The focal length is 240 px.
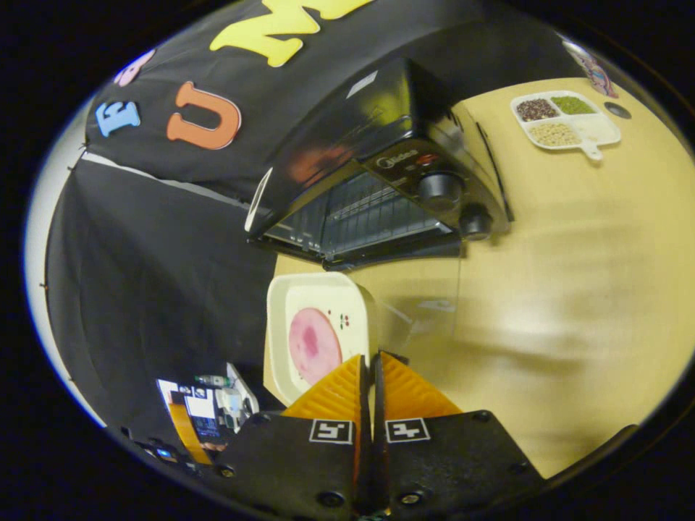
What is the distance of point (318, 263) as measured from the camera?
0.42m

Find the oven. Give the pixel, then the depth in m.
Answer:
[365,210], 0.383 m

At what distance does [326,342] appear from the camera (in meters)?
0.19

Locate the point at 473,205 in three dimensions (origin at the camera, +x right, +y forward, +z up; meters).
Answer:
(0.114, 0.188, 0.058)

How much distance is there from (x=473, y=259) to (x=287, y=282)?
225mm

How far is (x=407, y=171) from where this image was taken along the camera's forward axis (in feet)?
0.51

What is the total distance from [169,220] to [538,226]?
46.64 inches

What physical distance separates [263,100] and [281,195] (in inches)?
17.61

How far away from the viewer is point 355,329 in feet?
0.54

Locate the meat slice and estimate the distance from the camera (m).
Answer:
[313,346], 0.202 m

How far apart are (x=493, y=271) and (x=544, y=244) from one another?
75 mm

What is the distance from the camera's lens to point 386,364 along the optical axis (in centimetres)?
12.3

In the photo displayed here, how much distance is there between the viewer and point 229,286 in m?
1.05

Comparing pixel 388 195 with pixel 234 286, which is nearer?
pixel 388 195

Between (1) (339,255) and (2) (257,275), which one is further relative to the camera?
(2) (257,275)

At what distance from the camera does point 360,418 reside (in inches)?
2.89

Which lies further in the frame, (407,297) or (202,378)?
(202,378)

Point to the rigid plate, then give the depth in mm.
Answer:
(279, 318), 243 mm

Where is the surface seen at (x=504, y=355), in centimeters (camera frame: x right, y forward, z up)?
(17.1, 19.6, -12.0)

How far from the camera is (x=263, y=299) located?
1.17 metres
